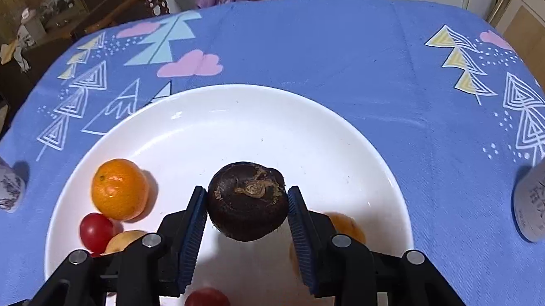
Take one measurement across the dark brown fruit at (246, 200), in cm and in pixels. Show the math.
Actual size ≈ 3.8 cm
Endpoints: (237, 162), (256, 240)
Size in pixels = √((256 − 237)² + (240 − 162)²) = 80 px
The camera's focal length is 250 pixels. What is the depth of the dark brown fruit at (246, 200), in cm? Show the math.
Depth = focal length × actual size / size in pixels = 250 × 3.8 / 80 = 11.9 cm
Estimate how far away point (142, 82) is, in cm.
29.7
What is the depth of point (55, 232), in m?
0.15
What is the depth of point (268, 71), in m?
0.26
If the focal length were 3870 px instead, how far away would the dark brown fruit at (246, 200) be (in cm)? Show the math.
Depth = focal length × actual size / size in pixels = 3870 × 3.8 / 80 = 183.8 cm
